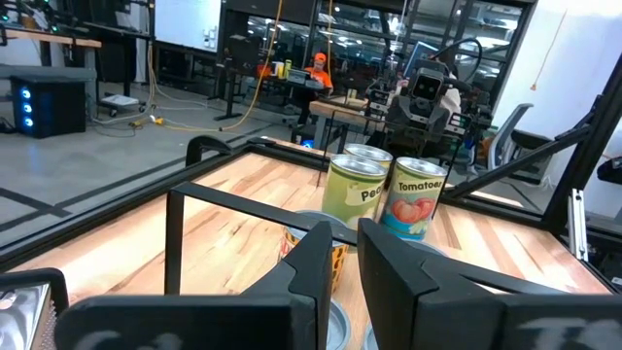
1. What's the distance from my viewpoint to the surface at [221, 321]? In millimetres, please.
approximately 36 mm
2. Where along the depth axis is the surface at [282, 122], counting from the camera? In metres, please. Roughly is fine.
approximately 4.61 m
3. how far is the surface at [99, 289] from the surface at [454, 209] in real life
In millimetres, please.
approximately 666 mm
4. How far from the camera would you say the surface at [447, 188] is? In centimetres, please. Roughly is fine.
approximately 77 cm
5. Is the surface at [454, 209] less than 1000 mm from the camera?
yep
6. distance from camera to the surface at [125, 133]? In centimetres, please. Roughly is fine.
approximately 345 cm
